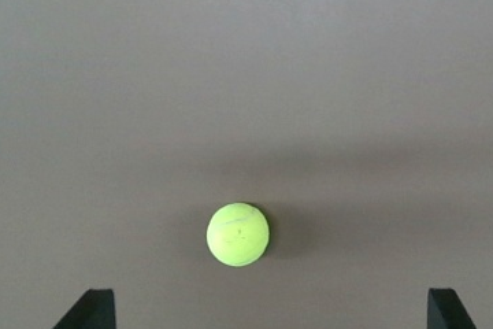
[request] am I lined up on the yellow-green tennis ball to within 1.9 inches
Return JSON.
[reply] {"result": false}
